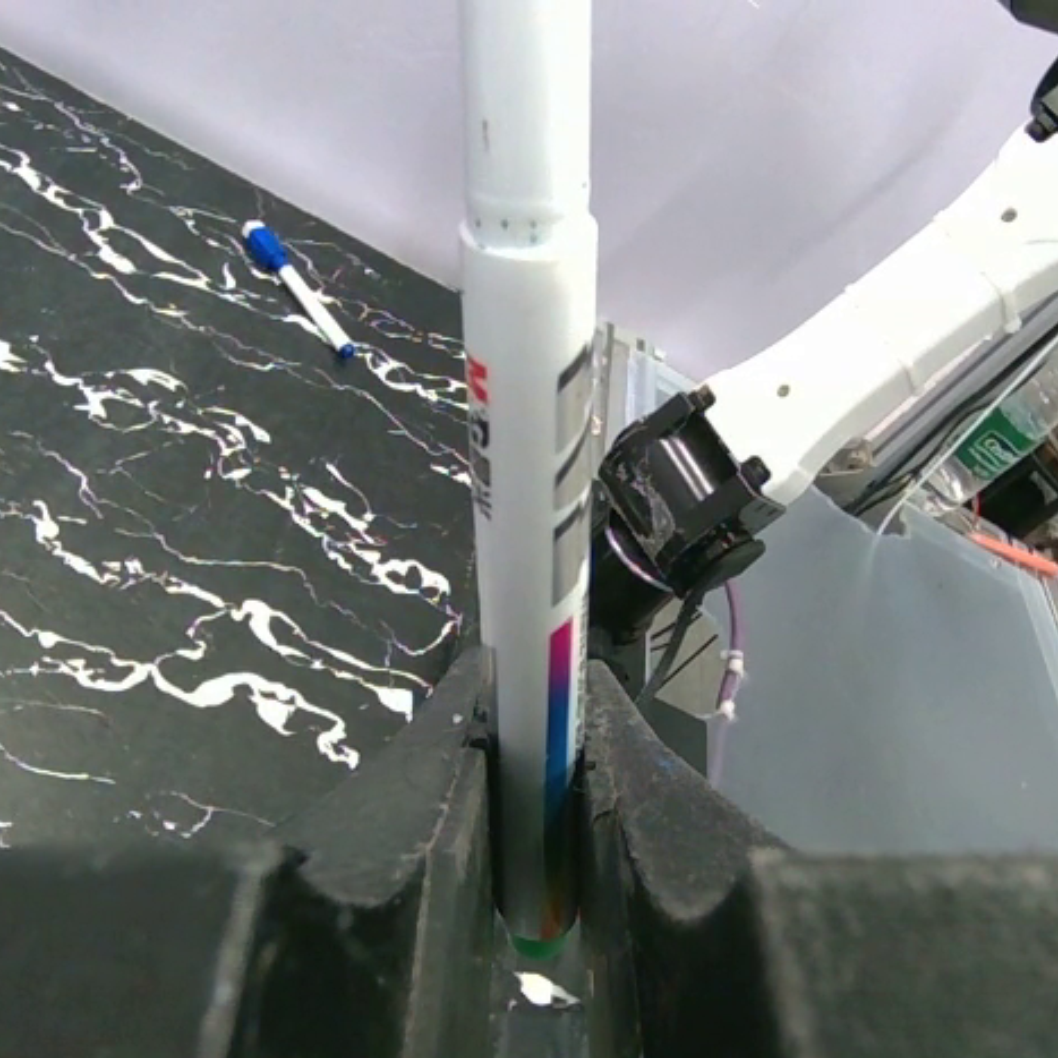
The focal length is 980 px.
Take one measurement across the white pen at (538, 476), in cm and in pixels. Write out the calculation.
Physical size: about 1.1 cm
Edge pixels: (474, 478), (592, 476)
Size in pixels = sqrt((592 - 474)^2 + (478 - 476)^2) = 118 px
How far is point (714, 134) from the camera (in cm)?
67.5
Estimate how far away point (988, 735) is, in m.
0.740
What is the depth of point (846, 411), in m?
0.453
